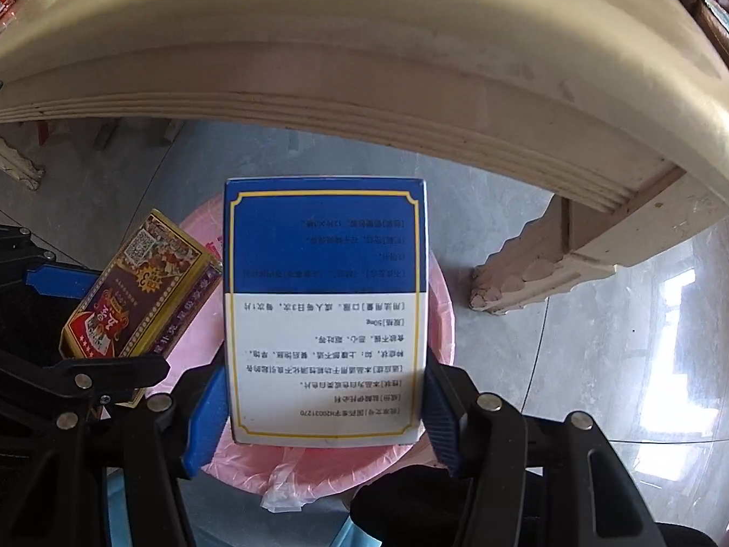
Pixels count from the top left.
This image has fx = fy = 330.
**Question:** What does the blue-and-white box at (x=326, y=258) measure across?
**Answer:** Around 2.3 in.

